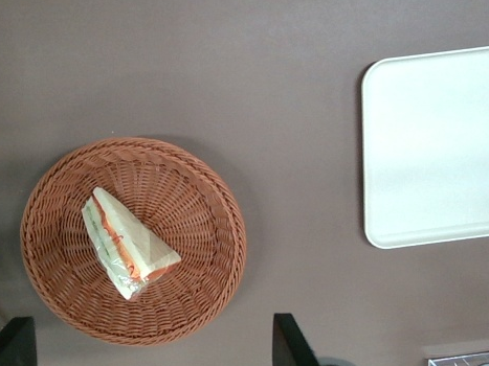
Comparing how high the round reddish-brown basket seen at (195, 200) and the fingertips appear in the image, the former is higher.
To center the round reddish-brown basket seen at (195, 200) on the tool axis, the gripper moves 2 millimeters to the left and 34 millimeters down.
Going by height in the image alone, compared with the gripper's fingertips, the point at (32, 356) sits lower.
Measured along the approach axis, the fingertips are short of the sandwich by 307 millimeters.
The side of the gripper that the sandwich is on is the left.
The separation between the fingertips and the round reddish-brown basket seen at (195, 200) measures 393 millimeters.
